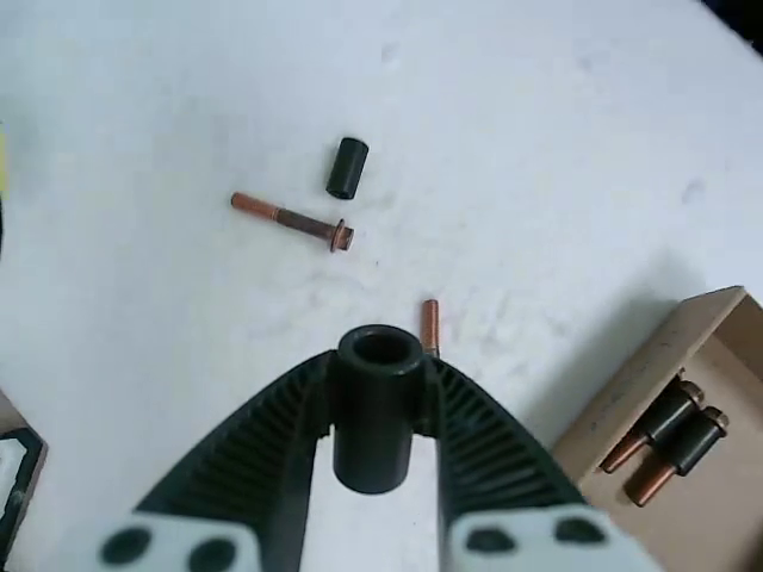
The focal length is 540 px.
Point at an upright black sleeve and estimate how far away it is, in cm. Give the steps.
Location: (376, 423)
Edges: (383, 325), (383, 492)
Apparent size = 492 - 325 = 167 px
True size ≈ 4.1 cm
Distance from the camera = focal length * true size / apparent size = 540 * 4.1 / 167 = 13.3 cm
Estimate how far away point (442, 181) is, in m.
0.344
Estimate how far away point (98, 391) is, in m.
0.296
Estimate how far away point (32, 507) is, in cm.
27.9
